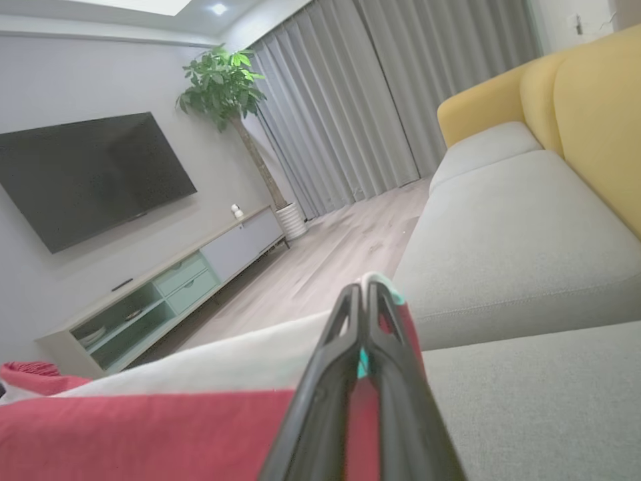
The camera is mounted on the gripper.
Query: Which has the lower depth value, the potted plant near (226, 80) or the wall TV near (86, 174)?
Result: The wall TV, by the look of it.
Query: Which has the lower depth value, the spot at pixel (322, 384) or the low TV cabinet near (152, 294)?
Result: The spot at pixel (322, 384), by the look of it.
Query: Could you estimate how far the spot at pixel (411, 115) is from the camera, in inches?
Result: Roughly 141 in from the viewpoint.
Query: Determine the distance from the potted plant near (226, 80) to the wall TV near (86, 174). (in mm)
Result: Estimated: 1644 mm.
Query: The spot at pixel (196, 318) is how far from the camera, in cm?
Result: Estimated at 272 cm.
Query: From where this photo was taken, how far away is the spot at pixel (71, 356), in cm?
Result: Close to 187 cm.
